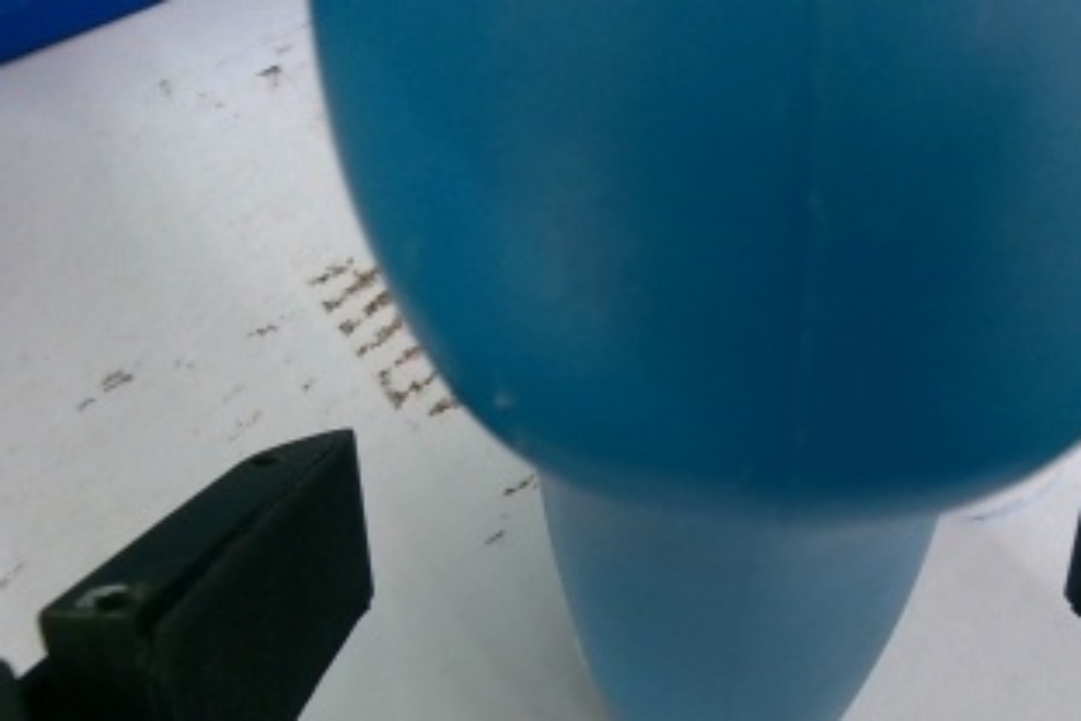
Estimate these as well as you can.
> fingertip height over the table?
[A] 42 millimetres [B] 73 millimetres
[B]
